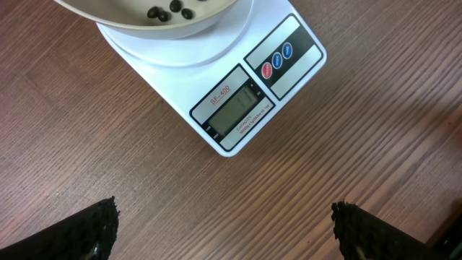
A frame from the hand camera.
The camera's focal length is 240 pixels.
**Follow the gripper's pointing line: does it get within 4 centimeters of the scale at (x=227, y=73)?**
yes

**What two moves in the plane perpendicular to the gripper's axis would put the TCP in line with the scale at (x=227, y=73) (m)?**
0.004 left, then 0.024 up

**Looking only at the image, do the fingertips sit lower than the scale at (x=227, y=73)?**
yes

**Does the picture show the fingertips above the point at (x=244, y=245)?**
yes

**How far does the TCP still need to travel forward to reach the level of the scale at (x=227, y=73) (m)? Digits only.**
0.150

